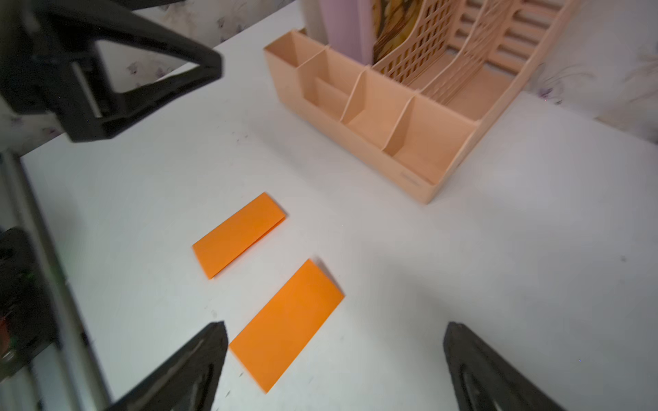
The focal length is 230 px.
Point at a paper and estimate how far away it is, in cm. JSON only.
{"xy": [282, 328], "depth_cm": 25.7}
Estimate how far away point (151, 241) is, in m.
0.323
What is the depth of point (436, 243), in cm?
29.3
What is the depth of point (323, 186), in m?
0.346
